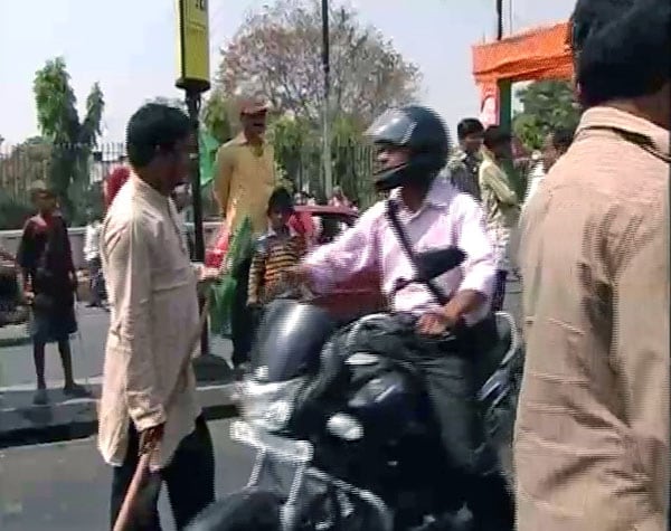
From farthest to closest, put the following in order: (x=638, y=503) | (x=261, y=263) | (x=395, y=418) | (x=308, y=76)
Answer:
(x=308, y=76), (x=261, y=263), (x=395, y=418), (x=638, y=503)

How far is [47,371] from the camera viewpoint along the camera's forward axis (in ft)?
37.1

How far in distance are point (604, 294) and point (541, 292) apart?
0.38 ft

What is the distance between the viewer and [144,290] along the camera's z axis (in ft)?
14.2

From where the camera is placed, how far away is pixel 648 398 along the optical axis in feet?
6.81

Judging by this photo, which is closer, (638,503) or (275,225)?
(638,503)

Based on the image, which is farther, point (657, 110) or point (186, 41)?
point (186, 41)

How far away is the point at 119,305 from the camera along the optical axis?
436 cm

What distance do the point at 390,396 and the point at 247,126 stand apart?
16.9 feet

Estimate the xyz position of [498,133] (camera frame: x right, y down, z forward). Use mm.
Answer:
(1127, -914, 10555)

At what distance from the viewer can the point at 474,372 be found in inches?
175

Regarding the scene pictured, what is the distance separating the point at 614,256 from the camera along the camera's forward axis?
210 centimetres

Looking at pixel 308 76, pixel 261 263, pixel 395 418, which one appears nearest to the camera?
pixel 395 418

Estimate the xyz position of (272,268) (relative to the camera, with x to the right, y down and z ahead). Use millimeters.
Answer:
(-364, 19, 8766)

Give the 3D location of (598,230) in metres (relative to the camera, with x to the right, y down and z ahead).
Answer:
(0.37, -0.05, 2.12)

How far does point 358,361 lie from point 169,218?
805mm

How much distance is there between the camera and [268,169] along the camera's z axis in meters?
9.12

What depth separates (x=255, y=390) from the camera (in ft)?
13.0

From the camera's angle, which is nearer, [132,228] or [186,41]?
[132,228]

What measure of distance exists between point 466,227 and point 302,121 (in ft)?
98.6

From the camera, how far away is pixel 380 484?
4.17 metres

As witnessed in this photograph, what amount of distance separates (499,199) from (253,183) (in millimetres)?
1946

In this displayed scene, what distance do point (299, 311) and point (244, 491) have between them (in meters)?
0.49
